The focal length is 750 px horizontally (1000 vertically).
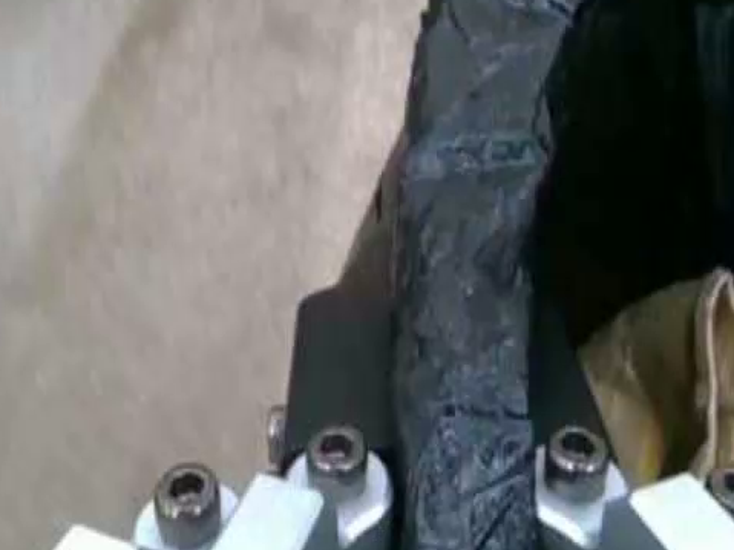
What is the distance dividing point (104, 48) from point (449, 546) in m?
0.592

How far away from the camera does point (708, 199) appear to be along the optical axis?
21.0 cm

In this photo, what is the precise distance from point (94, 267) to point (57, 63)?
160 millimetres

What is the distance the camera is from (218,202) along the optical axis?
1.837 ft

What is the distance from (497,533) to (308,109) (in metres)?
0.541

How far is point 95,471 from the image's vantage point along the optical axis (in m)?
0.454

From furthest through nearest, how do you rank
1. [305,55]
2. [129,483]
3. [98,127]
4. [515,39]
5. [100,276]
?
[305,55], [98,127], [100,276], [129,483], [515,39]

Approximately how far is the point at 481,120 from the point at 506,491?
42mm

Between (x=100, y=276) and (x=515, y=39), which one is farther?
(x=100, y=276)

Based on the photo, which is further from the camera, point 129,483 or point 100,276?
point 100,276

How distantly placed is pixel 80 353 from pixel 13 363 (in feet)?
0.137

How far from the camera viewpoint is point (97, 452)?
459 mm

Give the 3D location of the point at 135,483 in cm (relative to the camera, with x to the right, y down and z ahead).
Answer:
(-14.1, 9.5, 45.4)

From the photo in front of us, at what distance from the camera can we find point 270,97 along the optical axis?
2.019ft

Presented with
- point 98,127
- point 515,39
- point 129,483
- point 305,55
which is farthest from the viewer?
point 305,55

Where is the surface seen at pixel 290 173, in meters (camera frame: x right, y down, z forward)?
(-0.060, -0.059, 0.582)

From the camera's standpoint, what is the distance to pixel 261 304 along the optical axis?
0.524 metres

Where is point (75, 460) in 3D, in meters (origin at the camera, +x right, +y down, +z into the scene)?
(-0.178, 0.085, 0.455)

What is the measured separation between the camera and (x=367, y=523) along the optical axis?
96 mm

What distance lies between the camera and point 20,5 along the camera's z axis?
622 mm

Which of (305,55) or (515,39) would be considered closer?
(515,39)

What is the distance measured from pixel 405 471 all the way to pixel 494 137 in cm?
4.0

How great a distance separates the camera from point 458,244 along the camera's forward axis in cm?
10.7
